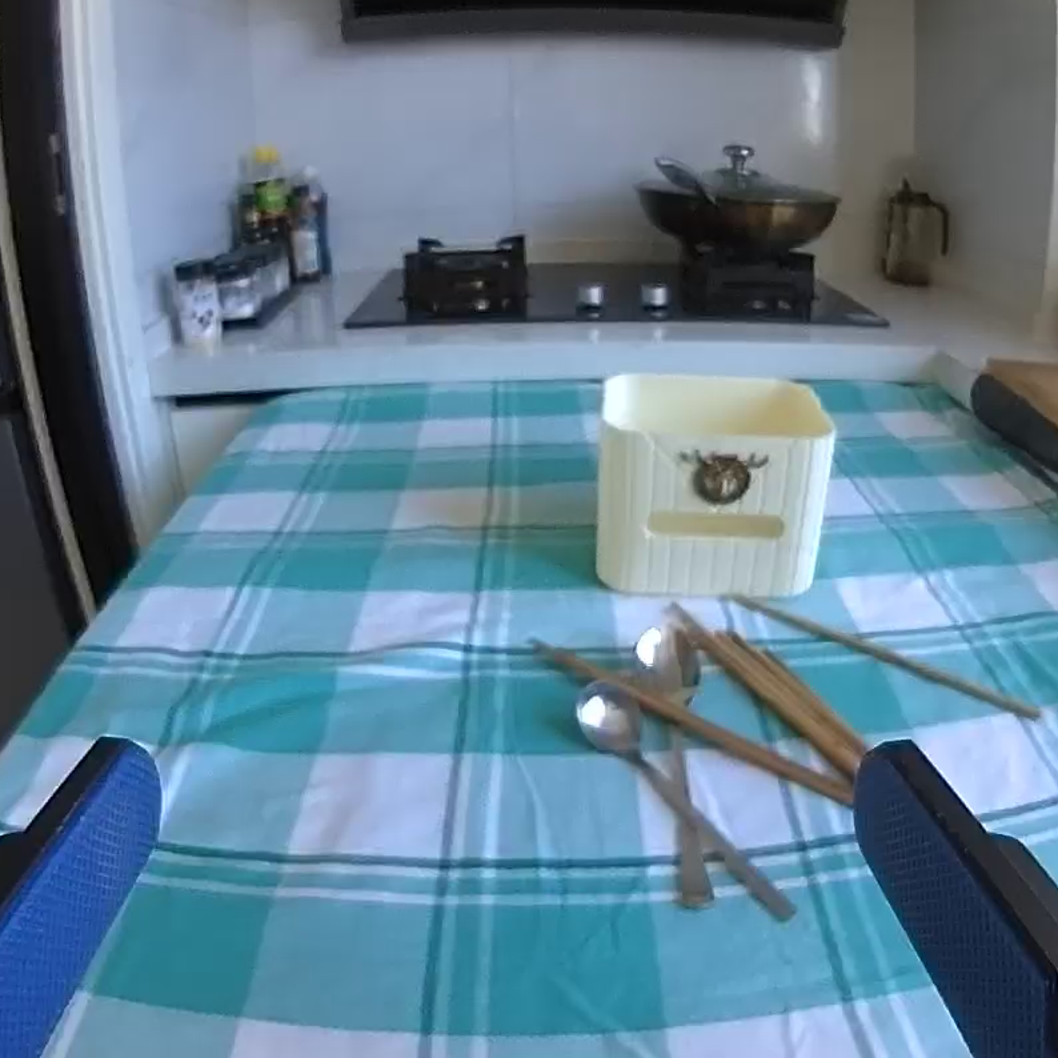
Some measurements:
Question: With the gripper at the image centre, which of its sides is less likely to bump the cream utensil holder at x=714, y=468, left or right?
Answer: Left

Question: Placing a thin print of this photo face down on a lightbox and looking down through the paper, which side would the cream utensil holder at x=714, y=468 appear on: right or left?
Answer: Left

